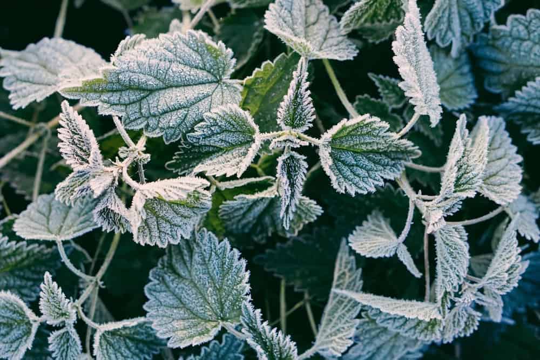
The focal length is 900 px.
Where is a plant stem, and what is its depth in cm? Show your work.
Pixel: (339, 89)
Edge pixels: (323, 59), (354, 117)
Span in pixels = sqrt((354 - 323)^2 + (117 - 59)^2) = 66 px
True span ≈ 2.4 cm
Distance = focal length * true span / span in pixels = 900 * 2.4 / 66 = 32.7 cm
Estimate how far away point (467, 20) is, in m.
0.32
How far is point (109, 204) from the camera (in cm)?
28.9
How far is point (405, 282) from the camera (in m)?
0.35
